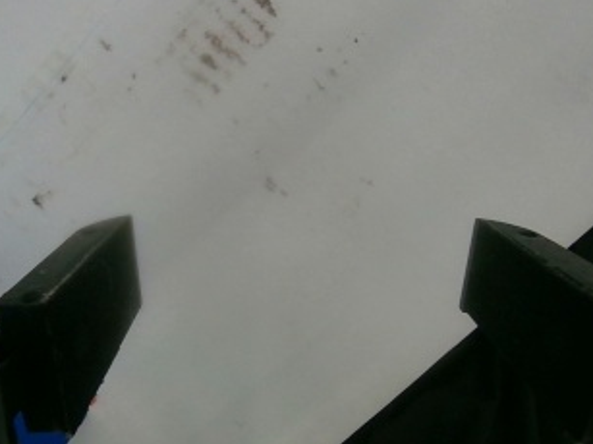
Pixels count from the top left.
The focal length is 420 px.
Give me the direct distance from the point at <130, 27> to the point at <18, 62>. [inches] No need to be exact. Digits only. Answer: 3
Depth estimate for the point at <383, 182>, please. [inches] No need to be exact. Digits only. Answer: 10
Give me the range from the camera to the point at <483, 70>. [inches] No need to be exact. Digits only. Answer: 10
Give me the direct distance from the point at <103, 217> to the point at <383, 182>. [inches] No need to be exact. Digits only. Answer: 7
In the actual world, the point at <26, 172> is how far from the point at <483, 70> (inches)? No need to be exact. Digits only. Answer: 11
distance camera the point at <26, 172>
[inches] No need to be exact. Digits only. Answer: 10
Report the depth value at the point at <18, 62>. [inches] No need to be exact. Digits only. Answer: 9
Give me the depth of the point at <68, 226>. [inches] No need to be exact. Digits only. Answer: 10
